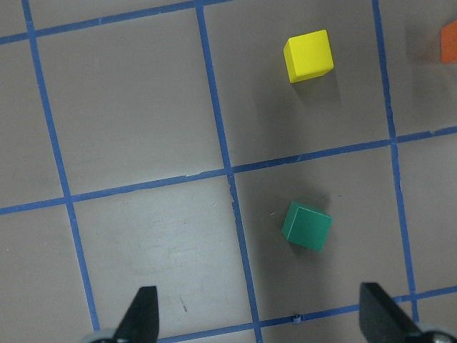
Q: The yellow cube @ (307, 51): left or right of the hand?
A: right
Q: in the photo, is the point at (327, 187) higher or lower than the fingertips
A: higher
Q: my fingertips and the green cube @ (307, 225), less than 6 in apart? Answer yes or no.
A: no
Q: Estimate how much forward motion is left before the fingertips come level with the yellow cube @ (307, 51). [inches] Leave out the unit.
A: 11.0
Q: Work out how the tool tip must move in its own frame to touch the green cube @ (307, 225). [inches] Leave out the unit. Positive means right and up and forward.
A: [3.5, -1.6, 10.8]
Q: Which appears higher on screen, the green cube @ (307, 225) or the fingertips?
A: the green cube @ (307, 225)
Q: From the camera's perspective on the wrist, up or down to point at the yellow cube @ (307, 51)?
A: up
